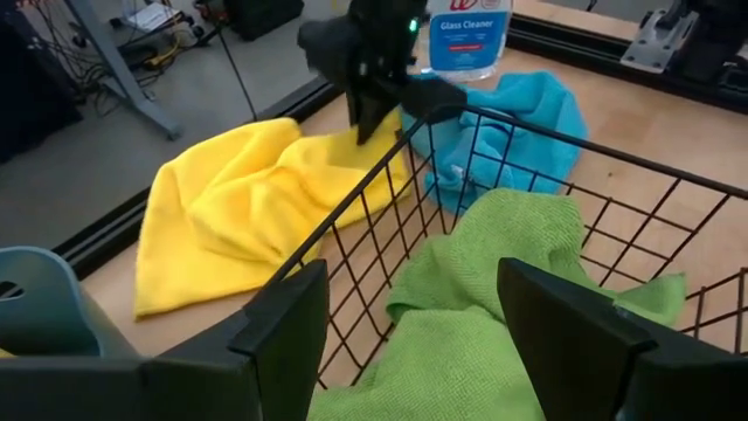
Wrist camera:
Suppose the robot wants the yellow towel at column 246, row 193 to leave its view as fast as possible. Should it rotate the camera right or left? -> right
If a hook dragged the yellow towel at column 246, row 193 horizontally until it reached the nearer side edge of the picture, would it move right or left? -> left
